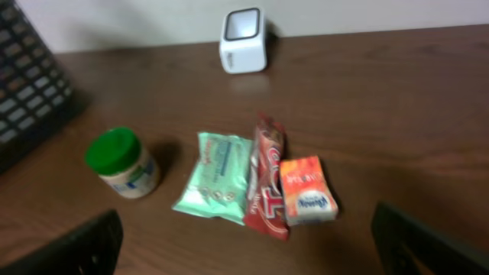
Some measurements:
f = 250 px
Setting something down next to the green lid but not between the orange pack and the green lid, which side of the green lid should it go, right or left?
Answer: left
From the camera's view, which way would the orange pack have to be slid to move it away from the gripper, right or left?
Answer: right
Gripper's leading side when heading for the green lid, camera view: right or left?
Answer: left
